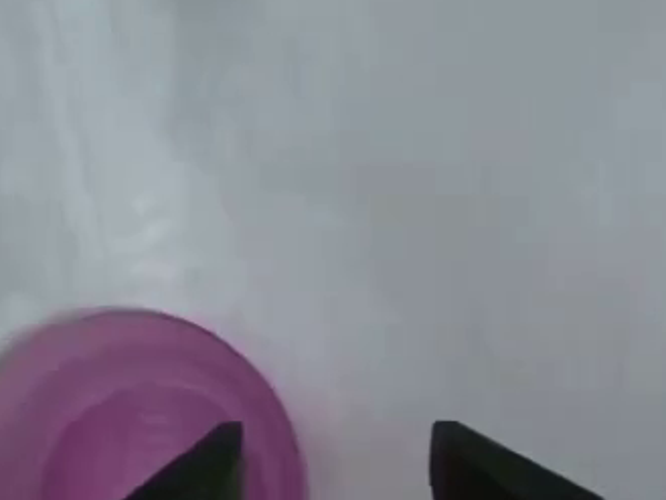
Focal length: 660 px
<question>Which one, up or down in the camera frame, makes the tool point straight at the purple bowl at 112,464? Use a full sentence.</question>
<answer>In the gripper's camera frame, the direction toward the purple bowl at 112,464 is down.</answer>
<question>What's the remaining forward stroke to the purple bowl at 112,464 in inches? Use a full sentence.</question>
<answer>Along the gripper's pointing direction, the purple bowl at 112,464 lies ahead of the fingertips by 4.6 inches.</answer>
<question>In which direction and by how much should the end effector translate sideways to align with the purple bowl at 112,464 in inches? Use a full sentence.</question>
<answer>Compared with the fingertips, the purple bowl at 112,464 sits off to the side by 2.9 inches to the left.</answer>
